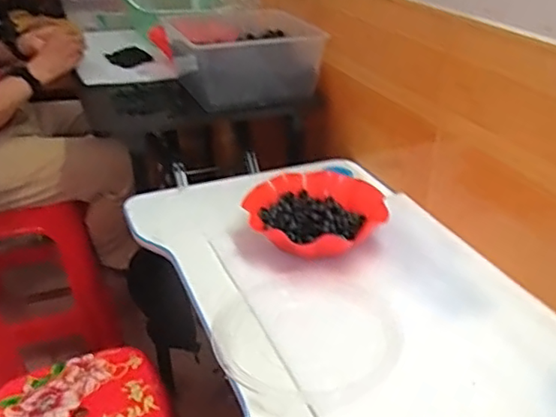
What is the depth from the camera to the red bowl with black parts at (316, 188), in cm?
95.2
